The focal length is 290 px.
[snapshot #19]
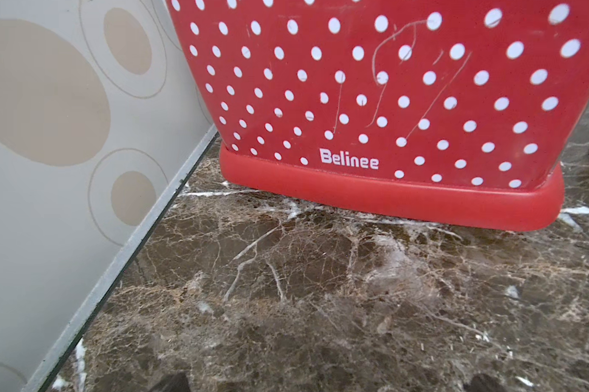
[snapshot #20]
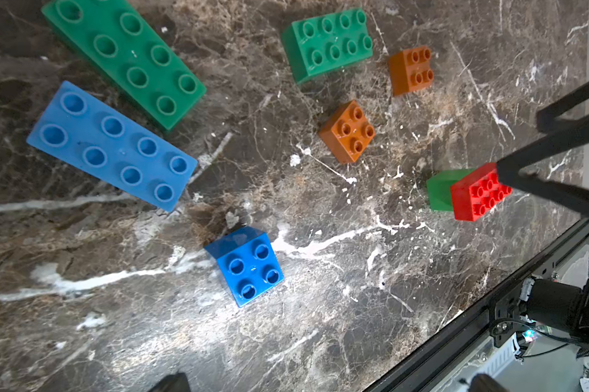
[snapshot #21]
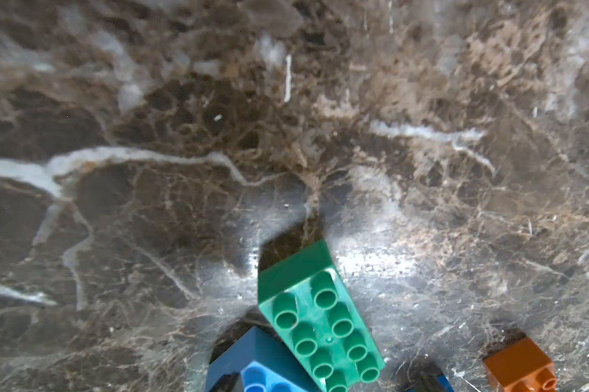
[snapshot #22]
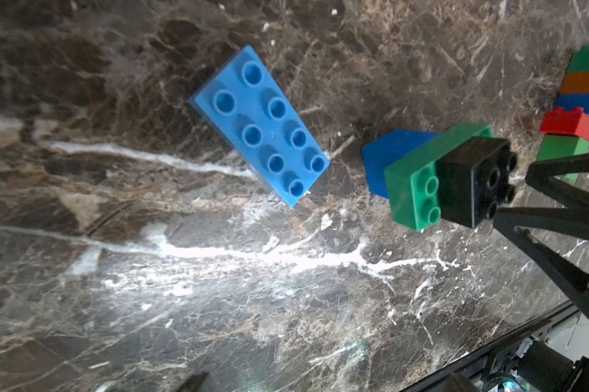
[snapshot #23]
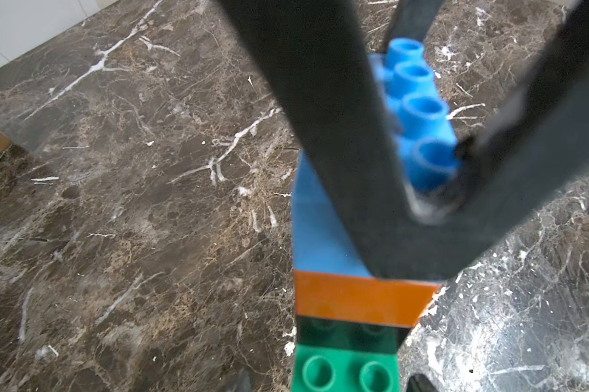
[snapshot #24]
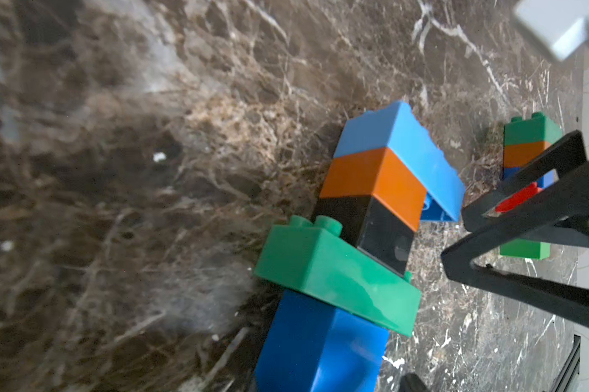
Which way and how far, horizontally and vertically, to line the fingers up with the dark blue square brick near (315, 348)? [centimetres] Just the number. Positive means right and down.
-0.4, -1.4
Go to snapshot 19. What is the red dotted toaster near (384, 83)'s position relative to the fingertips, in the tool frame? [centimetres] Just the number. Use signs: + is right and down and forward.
3.2, -8.4, 11.0
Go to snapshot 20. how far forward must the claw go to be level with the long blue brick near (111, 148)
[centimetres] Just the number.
8.1
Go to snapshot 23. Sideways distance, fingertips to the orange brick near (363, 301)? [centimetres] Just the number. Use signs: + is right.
0.9
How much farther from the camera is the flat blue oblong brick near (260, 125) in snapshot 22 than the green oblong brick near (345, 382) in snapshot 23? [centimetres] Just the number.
4.7
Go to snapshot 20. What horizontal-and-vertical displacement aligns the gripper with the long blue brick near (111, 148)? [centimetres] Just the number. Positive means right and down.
-10.6, -5.7
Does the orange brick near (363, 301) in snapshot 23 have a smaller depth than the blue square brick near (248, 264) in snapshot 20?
yes
